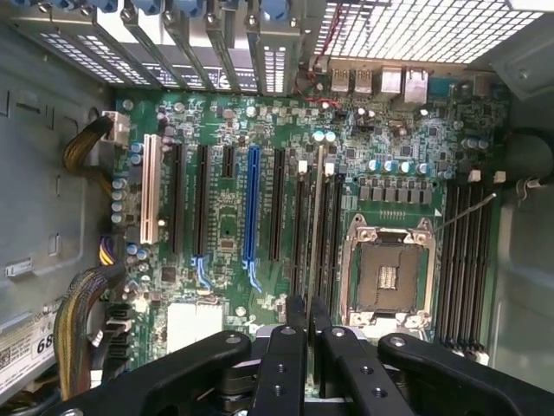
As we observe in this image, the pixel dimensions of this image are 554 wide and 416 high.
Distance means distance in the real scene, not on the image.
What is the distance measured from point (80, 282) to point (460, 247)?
0.280 meters

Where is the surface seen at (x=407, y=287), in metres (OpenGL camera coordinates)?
(0.109, -0.063, -0.283)

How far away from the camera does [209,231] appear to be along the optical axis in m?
0.279

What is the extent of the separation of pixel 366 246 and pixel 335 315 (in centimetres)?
6.3

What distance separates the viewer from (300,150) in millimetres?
277

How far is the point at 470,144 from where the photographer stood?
271 millimetres

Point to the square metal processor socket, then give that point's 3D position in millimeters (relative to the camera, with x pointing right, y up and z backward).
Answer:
[384, 274], at (90, -52, -282)

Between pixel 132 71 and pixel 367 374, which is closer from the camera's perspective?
pixel 367 374

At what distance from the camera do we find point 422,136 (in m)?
0.277

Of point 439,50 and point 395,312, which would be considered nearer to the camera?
point 439,50

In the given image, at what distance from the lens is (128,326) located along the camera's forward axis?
0.910 ft

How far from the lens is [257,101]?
27.5 centimetres

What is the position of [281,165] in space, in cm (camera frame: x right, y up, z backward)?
(0.4, 3.6, -27.0)

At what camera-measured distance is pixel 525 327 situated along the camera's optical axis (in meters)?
0.254

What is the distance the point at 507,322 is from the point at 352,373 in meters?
0.258

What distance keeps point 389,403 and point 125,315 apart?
0.832 ft

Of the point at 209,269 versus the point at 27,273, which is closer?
the point at 27,273

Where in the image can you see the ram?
(315, 217)

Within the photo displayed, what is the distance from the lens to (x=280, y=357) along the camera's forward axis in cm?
9.2
